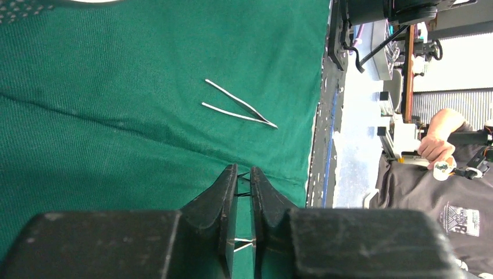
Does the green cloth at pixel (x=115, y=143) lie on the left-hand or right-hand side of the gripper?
left

